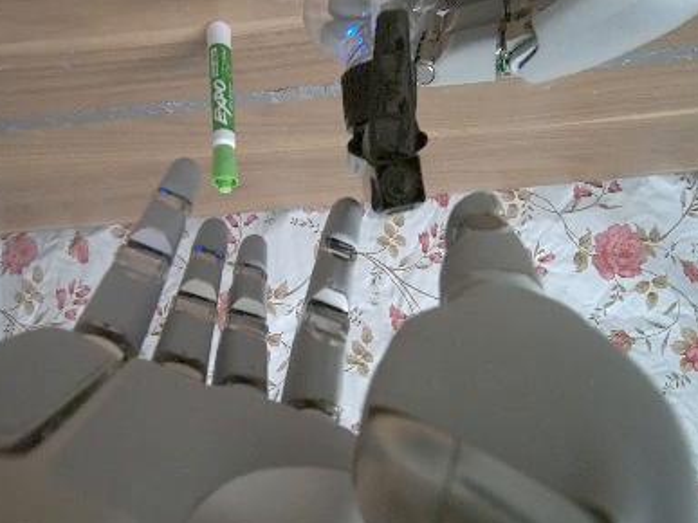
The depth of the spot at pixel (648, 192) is 730 millimeters.
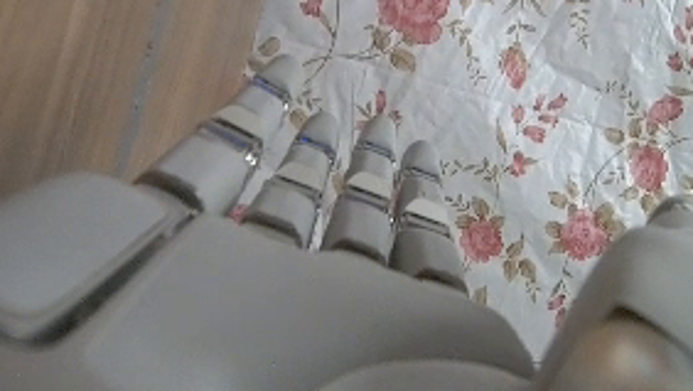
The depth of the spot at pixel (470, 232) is 595 millimeters.
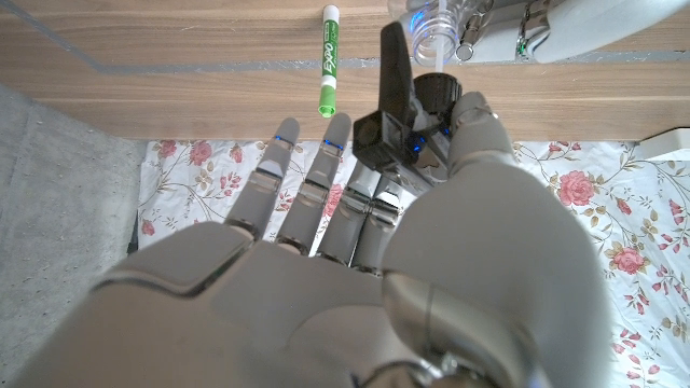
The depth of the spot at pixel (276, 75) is 384 millimeters.
